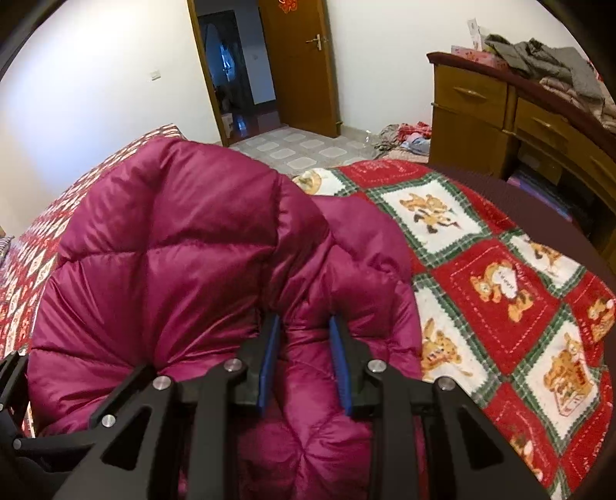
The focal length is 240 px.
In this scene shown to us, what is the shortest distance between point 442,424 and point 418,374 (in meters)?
0.05

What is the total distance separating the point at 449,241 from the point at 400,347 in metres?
0.10

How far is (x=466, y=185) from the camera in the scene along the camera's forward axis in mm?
197

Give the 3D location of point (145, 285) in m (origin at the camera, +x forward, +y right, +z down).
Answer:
(0.101, -0.079, 0.011)

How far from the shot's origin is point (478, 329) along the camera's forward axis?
11.2 centimetres

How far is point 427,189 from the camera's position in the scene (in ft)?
0.64

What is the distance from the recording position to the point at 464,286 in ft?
0.43

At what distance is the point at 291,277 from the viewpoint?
4.62 inches

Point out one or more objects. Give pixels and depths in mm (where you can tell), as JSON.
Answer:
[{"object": "wooden dresser", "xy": [501, 115]}, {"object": "open wooden door", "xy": [300, 65], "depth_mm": 1565}, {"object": "floor", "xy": [352, 151], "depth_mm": 1575}]

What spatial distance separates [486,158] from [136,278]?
0.88 meters

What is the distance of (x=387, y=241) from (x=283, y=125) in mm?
2646

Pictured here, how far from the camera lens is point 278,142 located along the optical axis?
1913 millimetres

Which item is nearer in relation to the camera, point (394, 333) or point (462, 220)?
point (394, 333)

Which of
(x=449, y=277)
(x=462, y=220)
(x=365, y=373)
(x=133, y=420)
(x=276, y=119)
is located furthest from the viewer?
(x=276, y=119)

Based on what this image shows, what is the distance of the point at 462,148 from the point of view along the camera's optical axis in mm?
593

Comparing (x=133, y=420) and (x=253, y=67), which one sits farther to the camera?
(x=253, y=67)

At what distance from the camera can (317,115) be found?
184.7 centimetres

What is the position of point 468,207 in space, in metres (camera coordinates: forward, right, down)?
(0.174, 0.154, -0.052)
